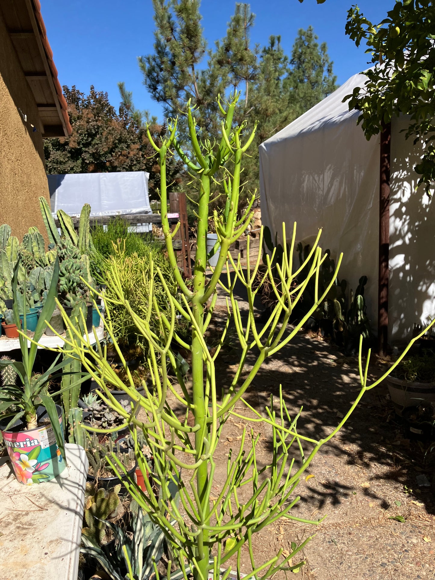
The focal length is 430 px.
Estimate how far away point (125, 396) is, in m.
3.725
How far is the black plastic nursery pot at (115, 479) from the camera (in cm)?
270.9
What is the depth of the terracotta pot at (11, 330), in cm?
322.2
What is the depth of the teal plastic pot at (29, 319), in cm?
331.2
